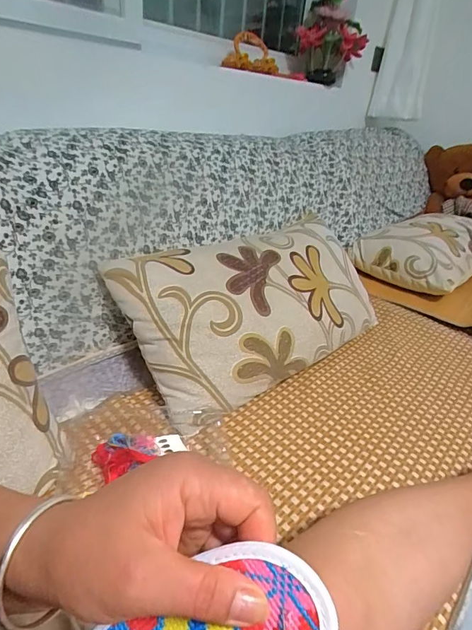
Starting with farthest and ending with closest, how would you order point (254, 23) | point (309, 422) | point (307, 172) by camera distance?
point (254, 23), point (307, 172), point (309, 422)

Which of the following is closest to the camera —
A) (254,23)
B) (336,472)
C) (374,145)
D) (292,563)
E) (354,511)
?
(292,563)

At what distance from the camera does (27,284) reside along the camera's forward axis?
64.7 cm

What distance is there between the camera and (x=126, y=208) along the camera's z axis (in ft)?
2.479

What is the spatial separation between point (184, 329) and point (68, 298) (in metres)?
0.213

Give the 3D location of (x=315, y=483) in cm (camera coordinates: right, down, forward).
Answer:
(12.1, 25.8, 60.6)

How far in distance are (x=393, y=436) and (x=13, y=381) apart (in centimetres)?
61.4

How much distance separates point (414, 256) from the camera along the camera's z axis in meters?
1.240

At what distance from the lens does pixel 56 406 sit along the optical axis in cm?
68.4

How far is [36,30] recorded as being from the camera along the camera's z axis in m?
0.836

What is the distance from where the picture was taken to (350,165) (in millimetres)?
1354

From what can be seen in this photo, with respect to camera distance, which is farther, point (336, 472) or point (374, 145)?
point (374, 145)

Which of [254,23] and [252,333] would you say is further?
[254,23]

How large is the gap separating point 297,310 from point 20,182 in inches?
21.67

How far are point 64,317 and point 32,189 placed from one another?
221 mm

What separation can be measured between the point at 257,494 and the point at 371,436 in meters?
0.565

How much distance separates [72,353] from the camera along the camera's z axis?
0.718m

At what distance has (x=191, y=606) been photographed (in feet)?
0.548

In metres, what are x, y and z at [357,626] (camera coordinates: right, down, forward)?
(0.111, 0.285, 0.364)

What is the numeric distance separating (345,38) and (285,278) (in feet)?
3.623

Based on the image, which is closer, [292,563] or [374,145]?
[292,563]

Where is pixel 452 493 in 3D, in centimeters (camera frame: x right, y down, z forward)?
(28.6, 23.6, 52.5)

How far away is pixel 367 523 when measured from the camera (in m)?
0.456
